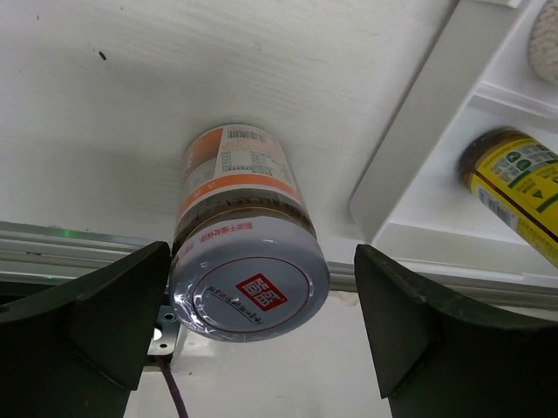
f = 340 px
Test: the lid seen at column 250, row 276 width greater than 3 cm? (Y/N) Y.
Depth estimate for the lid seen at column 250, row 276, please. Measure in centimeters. Approx. 12.1 cm.
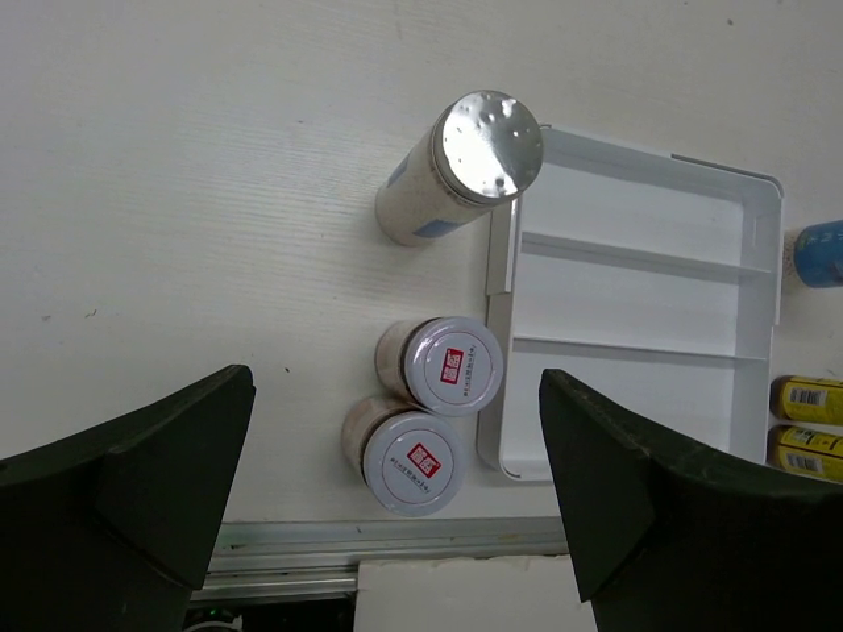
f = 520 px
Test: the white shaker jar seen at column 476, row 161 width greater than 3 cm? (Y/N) Y.
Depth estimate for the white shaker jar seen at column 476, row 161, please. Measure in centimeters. Approx. 26.0 cm.
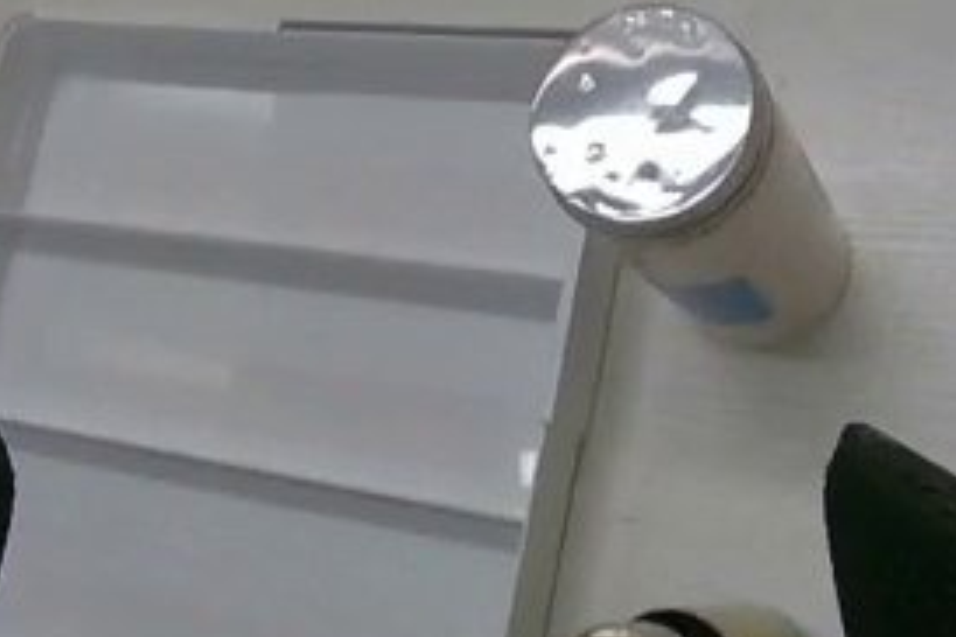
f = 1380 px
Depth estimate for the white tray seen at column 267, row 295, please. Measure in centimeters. Approx. 53.0 cm.
